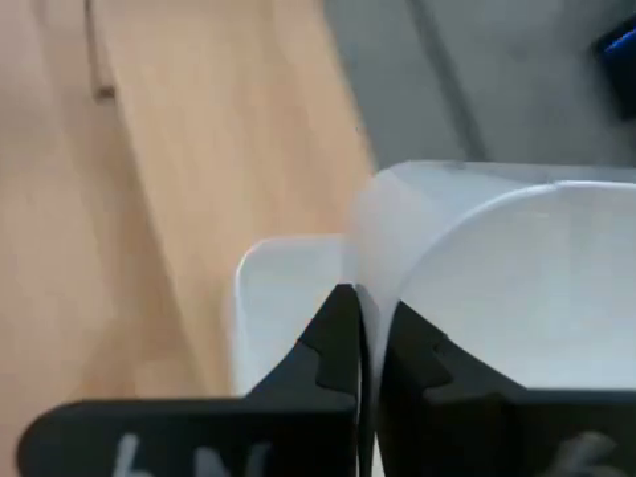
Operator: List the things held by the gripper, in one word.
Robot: Container
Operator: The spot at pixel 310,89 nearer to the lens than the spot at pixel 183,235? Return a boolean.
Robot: False
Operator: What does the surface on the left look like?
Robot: Light brown, wood-like
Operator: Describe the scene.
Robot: A black two-fingered gripper is pinching the rim of a white, rounded container. Behind it are another white object, light wood-like surfaces and a grey area. A dark object with a blue patch is partly visible at the upper right, and the picture is blurry.
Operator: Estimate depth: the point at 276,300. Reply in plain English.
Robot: 13.3 in from the camera.
